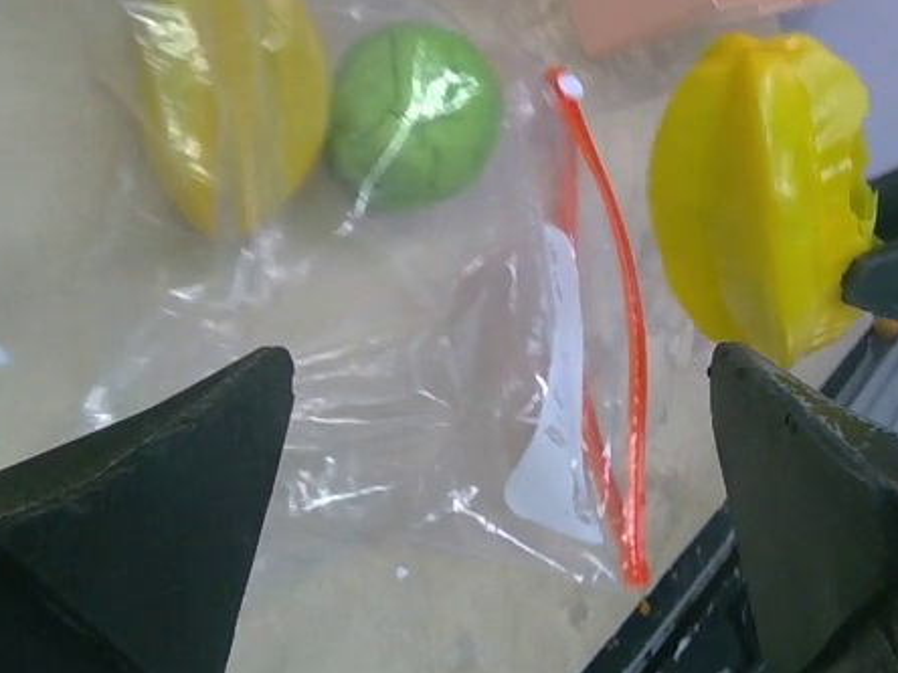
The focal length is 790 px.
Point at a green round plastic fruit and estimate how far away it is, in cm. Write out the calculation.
Pixel: (417, 106)
Opposite edges: (415, 25), (415, 207)
Size in the image = 207 - 25 = 182 px
Physical size: about 6.8 cm
Distance from the camera = focal length * physical size / size in the image = 790 * 6.8 / 182 = 29.5 cm
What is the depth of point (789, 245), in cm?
18.5
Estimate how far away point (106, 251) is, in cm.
25.2
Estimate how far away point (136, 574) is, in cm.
9.0
